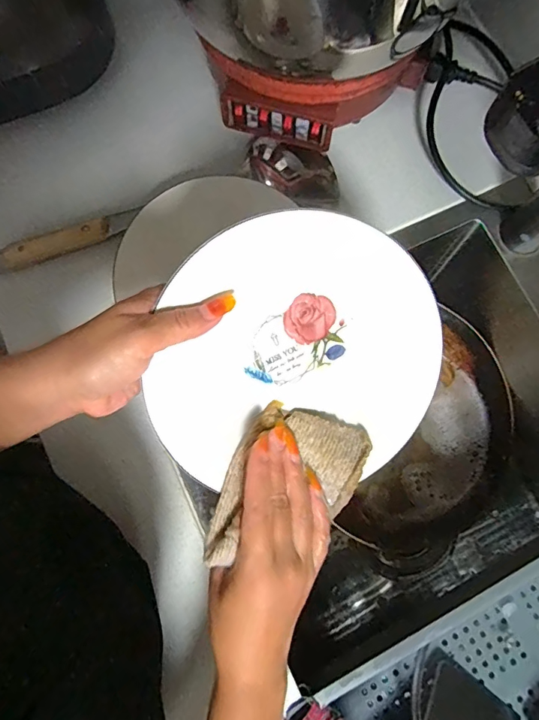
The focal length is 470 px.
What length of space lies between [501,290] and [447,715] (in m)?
0.45

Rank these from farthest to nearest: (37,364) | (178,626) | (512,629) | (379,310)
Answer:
(512,629) > (178,626) > (379,310) > (37,364)

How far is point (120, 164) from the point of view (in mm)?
502

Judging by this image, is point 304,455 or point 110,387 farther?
point 304,455

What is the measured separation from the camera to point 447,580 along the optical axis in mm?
579

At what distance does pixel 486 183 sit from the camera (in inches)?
19.29

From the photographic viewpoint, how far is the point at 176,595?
405mm

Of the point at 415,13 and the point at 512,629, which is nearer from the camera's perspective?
the point at 415,13

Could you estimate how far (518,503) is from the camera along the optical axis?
615 mm

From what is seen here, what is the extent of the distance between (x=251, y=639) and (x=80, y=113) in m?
0.51

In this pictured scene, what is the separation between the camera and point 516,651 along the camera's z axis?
1.573 feet

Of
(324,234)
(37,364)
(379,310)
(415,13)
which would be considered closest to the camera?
(37,364)

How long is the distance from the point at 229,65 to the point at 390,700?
62.2cm

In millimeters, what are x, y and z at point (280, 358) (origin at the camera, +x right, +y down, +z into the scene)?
(8, -1, 324)

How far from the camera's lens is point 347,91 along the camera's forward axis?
0.41m

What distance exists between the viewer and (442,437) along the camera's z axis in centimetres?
60.3

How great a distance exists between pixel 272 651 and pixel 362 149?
0.46 meters

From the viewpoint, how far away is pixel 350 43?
1.238 feet

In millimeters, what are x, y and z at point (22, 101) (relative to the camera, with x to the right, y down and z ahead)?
(-241, -252, 454)

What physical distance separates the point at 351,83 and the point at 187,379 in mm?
298

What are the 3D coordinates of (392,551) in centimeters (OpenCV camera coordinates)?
(15.3, 23.7, 57.7)

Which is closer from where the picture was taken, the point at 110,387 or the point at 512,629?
the point at 110,387

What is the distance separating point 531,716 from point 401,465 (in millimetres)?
277
